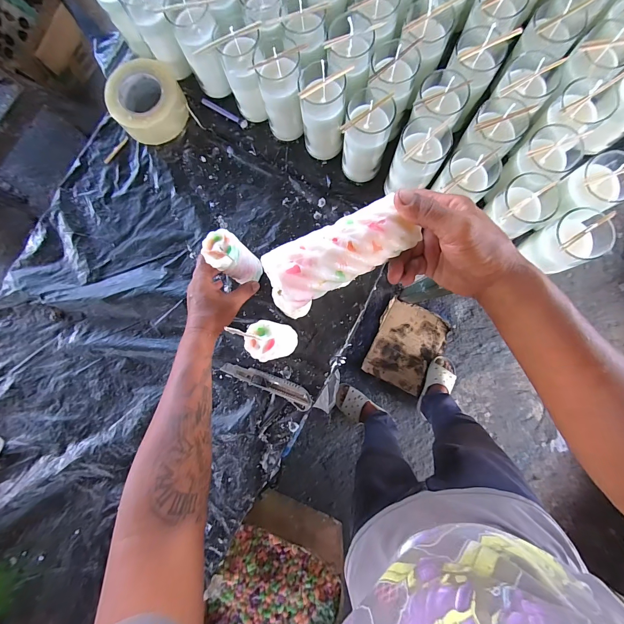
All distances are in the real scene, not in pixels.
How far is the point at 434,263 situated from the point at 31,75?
190.5 centimetres

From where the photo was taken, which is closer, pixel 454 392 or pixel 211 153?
pixel 211 153

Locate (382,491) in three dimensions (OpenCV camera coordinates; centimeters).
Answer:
(13.3, 33.9, 58.4)

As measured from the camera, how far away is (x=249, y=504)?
517 millimetres

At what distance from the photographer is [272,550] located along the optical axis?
101.5 centimetres

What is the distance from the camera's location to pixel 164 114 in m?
0.544

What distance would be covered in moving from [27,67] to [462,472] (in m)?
2.114

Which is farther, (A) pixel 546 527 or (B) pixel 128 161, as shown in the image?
(B) pixel 128 161

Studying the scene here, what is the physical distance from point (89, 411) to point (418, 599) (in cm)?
56.7

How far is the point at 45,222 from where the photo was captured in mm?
575

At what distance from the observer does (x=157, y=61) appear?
538 mm

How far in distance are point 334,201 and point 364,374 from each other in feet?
2.753

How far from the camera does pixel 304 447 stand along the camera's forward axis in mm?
1198

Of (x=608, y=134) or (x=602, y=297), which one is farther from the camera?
(x=602, y=297)

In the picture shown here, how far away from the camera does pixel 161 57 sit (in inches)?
21.34

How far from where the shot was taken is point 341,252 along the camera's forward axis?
0.254 m

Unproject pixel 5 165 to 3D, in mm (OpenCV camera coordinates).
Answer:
(-1293, -617, 1303)

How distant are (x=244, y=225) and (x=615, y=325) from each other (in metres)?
1.429

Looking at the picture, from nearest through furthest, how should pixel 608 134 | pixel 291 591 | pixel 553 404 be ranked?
pixel 553 404 → pixel 608 134 → pixel 291 591

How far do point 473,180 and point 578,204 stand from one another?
0.137 meters

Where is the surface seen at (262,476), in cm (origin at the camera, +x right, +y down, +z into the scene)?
(-8.4, 27.8, 52.3)

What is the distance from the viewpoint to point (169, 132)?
0.564m

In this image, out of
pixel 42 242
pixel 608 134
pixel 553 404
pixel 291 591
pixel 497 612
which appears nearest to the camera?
pixel 497 612
